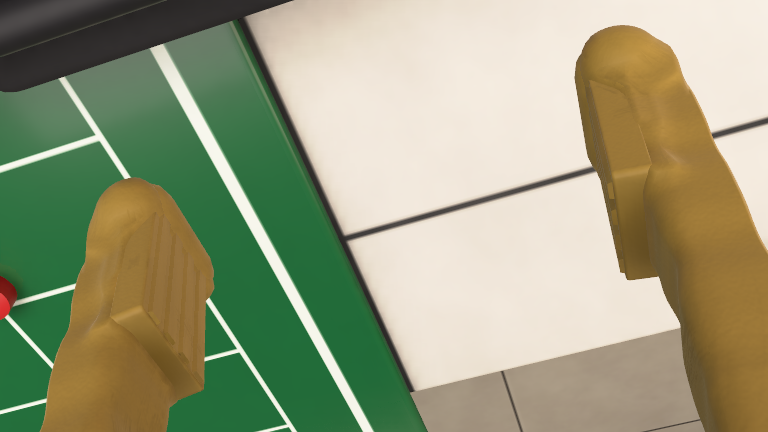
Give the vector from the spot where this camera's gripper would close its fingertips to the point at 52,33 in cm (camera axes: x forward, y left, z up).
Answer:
(4.2, 8.6, 3.9)

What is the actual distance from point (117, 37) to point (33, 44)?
0.083ft

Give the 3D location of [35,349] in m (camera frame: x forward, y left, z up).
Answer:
(0.324, 0.168, -0.064)

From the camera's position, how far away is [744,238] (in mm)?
80

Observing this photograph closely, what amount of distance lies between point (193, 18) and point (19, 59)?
0.06m

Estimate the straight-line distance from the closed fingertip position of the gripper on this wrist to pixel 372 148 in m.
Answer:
0.14

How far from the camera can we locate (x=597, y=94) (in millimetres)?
111

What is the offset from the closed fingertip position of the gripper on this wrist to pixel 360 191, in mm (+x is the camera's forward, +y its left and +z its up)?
(152, 9, 1)

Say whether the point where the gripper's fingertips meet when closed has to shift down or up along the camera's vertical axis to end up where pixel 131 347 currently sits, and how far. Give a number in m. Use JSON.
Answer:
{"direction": "down", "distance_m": 0.030}

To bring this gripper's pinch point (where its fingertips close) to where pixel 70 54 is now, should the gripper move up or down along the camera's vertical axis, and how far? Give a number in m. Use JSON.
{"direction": "up", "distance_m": 0.039}

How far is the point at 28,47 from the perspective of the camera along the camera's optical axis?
7.24 inches

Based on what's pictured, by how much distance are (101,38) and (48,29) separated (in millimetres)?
25

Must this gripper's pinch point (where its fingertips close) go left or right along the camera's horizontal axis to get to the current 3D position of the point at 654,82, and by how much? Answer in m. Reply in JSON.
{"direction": "right", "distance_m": 0.045}

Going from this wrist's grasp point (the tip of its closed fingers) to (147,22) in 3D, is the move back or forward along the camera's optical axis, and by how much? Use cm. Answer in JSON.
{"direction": "forward", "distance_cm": 6.3}

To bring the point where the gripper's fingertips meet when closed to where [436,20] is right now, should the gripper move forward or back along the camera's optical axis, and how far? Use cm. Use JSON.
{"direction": "forward", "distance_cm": 10.9}

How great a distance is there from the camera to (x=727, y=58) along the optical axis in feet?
0.85

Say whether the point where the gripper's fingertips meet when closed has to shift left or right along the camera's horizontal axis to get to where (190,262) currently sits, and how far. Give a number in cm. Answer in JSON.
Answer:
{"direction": "left", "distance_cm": 3.7}

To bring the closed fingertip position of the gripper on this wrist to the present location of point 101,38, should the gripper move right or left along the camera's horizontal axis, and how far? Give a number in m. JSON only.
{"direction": "left", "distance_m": 0.083}

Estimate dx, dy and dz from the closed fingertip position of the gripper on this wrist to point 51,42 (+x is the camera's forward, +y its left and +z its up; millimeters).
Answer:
(65, 98, 43)

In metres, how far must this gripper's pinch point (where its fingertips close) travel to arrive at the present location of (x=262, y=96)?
0.13
